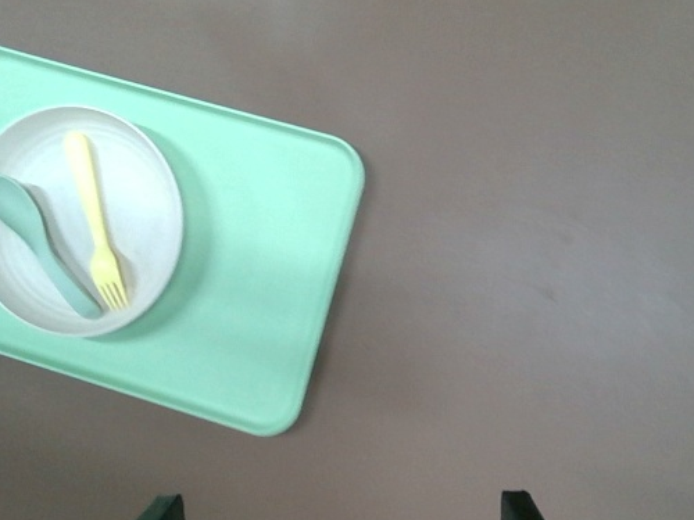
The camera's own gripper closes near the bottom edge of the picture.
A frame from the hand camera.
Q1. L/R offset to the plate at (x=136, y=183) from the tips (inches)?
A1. Roughly 8 inches to the left for the plate at (x=136, y=183).

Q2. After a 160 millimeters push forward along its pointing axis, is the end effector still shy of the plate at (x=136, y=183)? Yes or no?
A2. yes

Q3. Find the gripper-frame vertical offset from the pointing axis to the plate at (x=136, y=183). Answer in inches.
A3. The TCP, moving up or down in gripper coordinates to center on the plate at (x=136, y=183), needs to go 5 inches up.

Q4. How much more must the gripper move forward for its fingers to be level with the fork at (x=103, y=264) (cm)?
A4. 32 centimeters in the pointing direction.

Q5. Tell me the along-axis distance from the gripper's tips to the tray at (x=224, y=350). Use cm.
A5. 31 centimeters in the pointing direction.

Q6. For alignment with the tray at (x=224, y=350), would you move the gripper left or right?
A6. Left, as far as I can tell.

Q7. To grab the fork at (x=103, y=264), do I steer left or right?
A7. It's left for the fork at (x=103, y=264).

